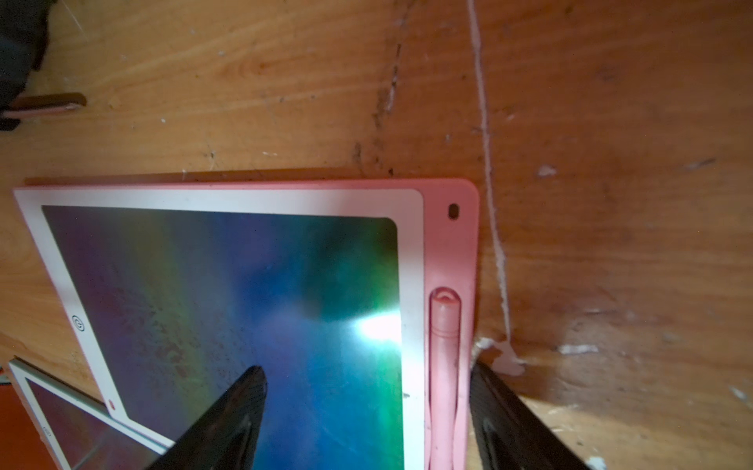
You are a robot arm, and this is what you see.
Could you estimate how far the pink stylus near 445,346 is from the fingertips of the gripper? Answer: Looks like 29 mm.
